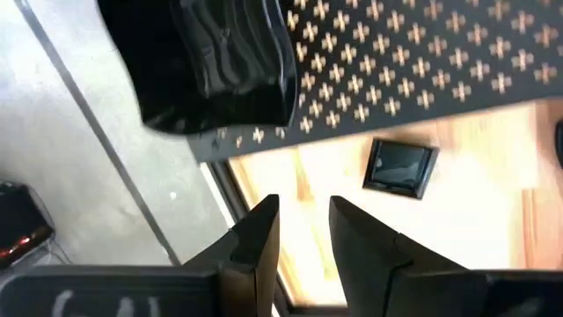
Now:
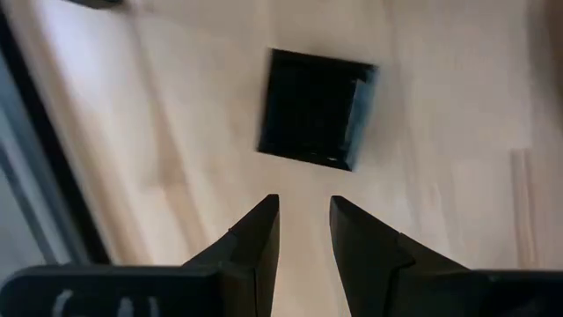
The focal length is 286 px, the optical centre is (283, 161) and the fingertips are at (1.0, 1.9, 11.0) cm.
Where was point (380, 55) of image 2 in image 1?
[441, 142]
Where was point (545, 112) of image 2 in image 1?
[546, 167]
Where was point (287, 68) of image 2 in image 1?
[385, 146]
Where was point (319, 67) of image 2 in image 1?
[404, 149]
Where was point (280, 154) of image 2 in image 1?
[376, 189]
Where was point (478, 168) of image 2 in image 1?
[499, 198]
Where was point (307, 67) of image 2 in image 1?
[397, 146]
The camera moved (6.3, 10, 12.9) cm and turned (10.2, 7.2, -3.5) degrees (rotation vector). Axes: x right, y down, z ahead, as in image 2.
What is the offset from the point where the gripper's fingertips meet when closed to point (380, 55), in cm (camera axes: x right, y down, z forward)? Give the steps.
In image 1: (441, 142)
Lens distortion: small
Corrected for the turn = (441, 142) rotated by (-10.2, -7.2, 3.5) degrees = (397, 201)
Parallax in y = 201 - 55 = 146 px
Pixels from centre = 201 - 161 = 40 px
Depth = (focal length × move down - pixels from centre × move ahead) / parallax = (286 × 10 - 40 × 12.9) / 146 = (2860 - 516) / 146 = 2344 / 146 = 16.1 cm
Right of the camera = (x - centre x) × depth / focal length = (380 - 283) × 16.1 / 286 = 5.5 cm
Down from the camera = (y - centre y) × depth / focal length = (55 - 161) × 16.1 / 286 = -6.0 cm
Offset = (right, down, depth) - fingertips = (5.5, -6.0, 16.1) - (1.0, 1.9, 11.0) = (4.5, -7.9, 5.1) cm
Is that point where the fingertips would close? no
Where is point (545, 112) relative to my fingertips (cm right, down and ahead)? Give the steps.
In image 1: (546, 167)
Lens distortion: small
Corrected for the turn = (546, 167) rotated by (-10.2, -7.2, 3.5) degrees = (489, 230)
Parallax in y = 230 - 112 = 118 px
Pixels from centre = 230 - 161 = 69 px
Depth = (focal length × move down - pixels from centre × move ahead) / parallax = (286 × 10 - 69 × 12.9) / 118 = (2860 - 890.1) / 118 = 1969.9 / 118 = 16.7 cm
Right of the camera ≈ 15.5 cm
Down from the camera ≈ -2.9 cm
Offset = (right, down, depth) - fingertips = (15.5, -2.9, 16.7) - (1.0, 1.9, 11.0) = (14.5, -4.8, 5.7) cm
Is that point where the fingertips would close? no
